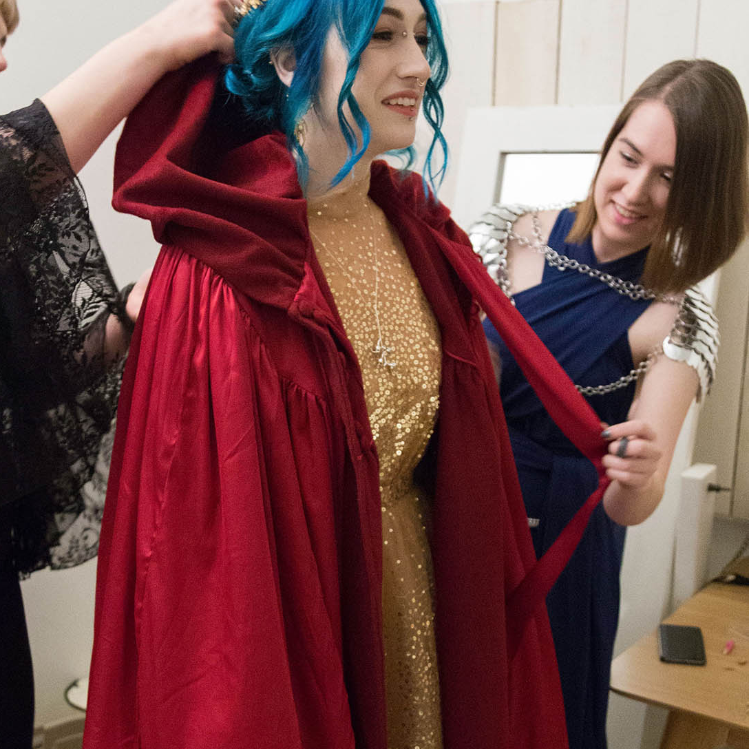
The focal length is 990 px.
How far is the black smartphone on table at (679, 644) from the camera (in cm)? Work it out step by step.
Opposite edges: (658, 644), (704, 644)
True span ≈ 7.0 cm
Apparent span = 704 − 658 = 46 px
Depth = focal length × true span / apparent span = 990 × 7.0 / 46 = 150.7 cm
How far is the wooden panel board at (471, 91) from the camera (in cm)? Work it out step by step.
Opposite edges: (453, 3), (452, 207)
True span ≈ 40.0 cm
Apparent span = √((453 − 452)² + (207 − 3)²) = 204 px
Depth = focal length × true span / apparent span = 990 × 40.0 / 204 = 194.1 cm
